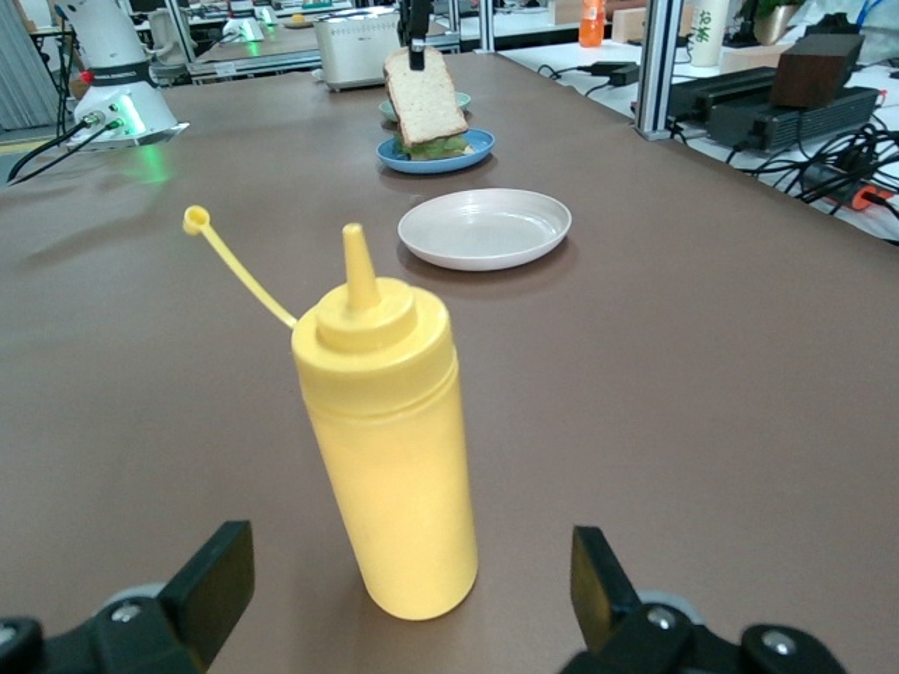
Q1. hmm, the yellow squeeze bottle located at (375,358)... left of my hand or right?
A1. left

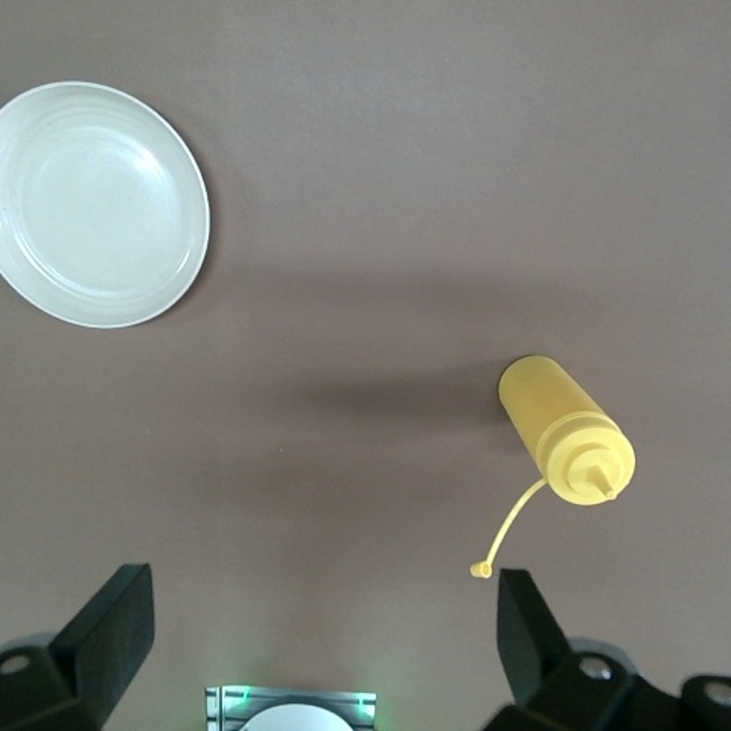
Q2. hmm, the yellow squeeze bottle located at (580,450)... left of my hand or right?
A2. right

